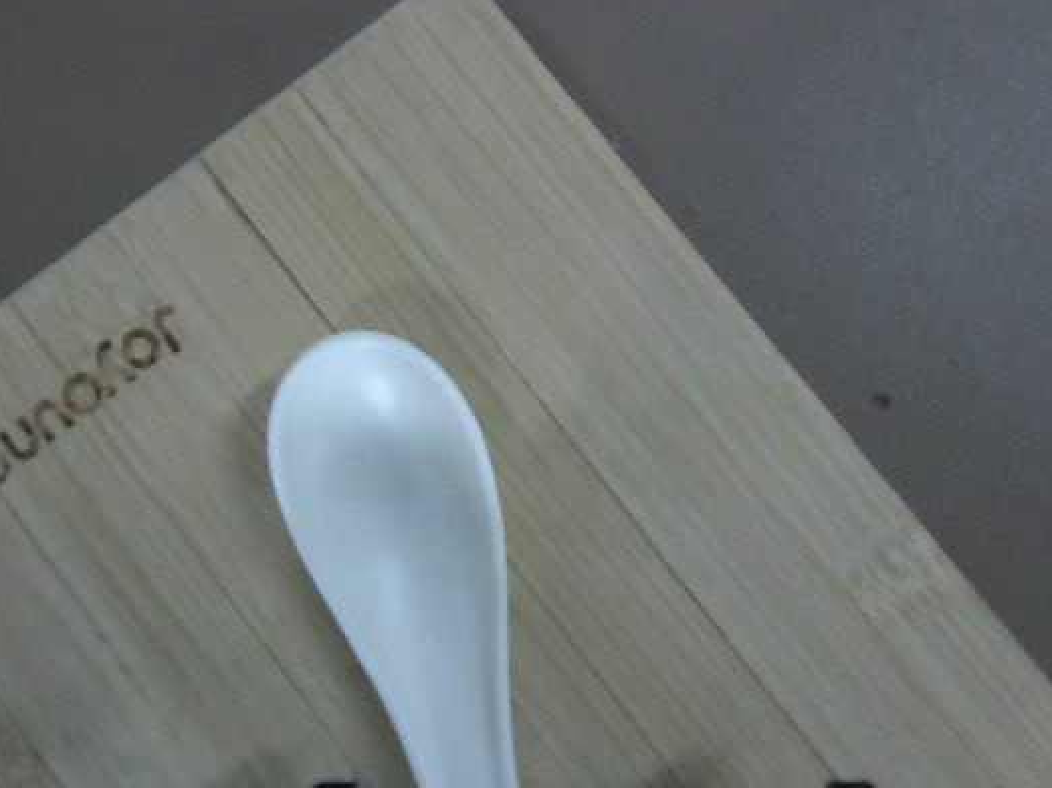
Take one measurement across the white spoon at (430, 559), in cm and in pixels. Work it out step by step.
True size ~ 3.3 cm
Endpoints: (318, 586), (503, 542)
Apparent size = sqrt((503 - 318)**2 + (586 - 542)**2) = 190 px
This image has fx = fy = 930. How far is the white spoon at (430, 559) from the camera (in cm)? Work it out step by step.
Distance = focal length * true size / apparent size = 930 * 3.3 / 190 = 16.2 cm
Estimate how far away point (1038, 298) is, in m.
0.192
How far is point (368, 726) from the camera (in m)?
0.171
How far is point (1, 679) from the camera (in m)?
0.172
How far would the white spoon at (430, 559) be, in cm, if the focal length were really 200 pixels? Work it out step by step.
Distance = focal length * true size / apparent size = 200 * 3.3 / 190 = 3.5 cm
